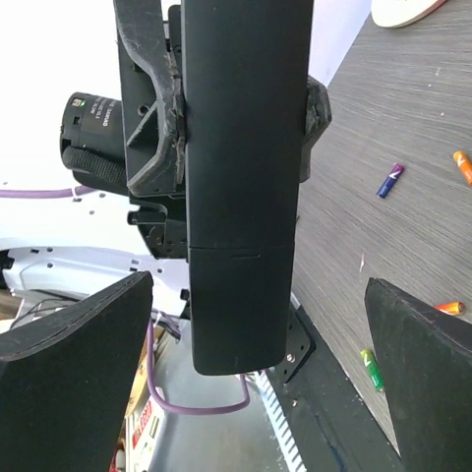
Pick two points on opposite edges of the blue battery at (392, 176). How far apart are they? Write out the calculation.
True span ≈ 4.3 cm
Edges: (379, 197), (400, 165)
Apparent span = √((400 − 379)² + (197 − 165)²) = 38 px
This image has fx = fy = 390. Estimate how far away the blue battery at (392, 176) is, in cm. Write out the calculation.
Distance = focal length × true span ÷ apparent span = 390 × 4.3 ÷ 38 = 44.1 cm
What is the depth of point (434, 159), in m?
0.407
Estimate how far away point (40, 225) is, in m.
0.334
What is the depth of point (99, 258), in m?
0.415
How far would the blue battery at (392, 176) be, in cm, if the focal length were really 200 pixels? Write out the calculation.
Distance = focal length × true span ÷ apparent span = 200 × 4.3 ÷ 38 = 22.6 cm
